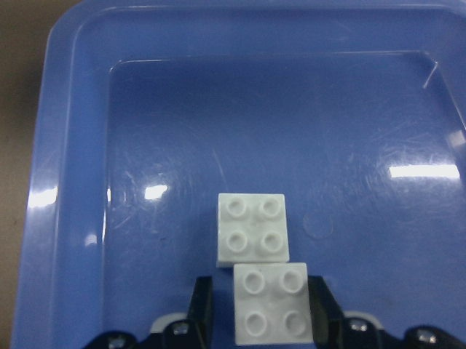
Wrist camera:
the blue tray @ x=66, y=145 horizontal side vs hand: left
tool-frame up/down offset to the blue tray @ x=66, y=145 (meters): 0.071 up
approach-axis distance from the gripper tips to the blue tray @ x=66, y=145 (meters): 0.005
